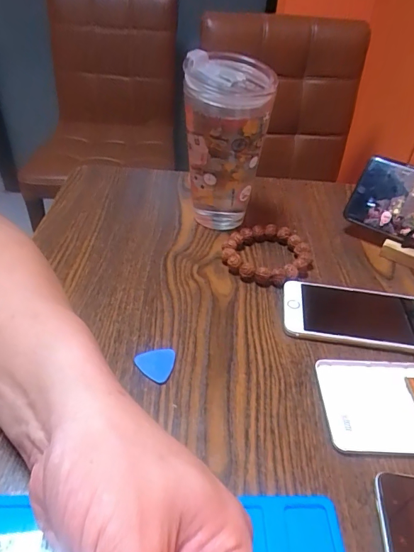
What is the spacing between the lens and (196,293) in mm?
376

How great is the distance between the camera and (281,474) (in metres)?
0.26

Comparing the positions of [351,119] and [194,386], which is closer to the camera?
[194,386]

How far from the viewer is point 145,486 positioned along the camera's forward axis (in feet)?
0.52

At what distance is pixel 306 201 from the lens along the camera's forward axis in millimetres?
515

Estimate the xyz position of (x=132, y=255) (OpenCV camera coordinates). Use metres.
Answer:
(-0.073, -0.021, 0.409)

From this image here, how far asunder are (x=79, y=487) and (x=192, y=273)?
256 mm

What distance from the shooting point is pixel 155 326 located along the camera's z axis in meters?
0.34

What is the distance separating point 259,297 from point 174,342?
94mm

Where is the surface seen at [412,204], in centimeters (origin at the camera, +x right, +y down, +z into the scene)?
(21.1, -7.3, 42.5)

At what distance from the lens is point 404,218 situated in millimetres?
423

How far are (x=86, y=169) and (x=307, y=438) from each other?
426 mm

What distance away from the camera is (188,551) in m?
0.16

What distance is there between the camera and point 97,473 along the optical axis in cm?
15.6

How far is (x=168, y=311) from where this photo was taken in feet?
1.17

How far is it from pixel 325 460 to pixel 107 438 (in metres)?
0.16

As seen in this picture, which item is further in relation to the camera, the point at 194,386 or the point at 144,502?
the point at 194,386

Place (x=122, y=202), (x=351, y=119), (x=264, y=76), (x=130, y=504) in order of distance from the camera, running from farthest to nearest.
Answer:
(x=351, y=119)
(x=122, y=202)
(x=264, y=76)
(x=130, y=504)

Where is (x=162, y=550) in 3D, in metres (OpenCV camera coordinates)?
(-0.016, 0.097, 0.147)

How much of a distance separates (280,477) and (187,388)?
0.278 feet

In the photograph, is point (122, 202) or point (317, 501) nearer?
point (317, 501)

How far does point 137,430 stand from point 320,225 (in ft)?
1.19

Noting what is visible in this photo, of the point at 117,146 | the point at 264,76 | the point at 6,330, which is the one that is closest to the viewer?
the point at 6,330
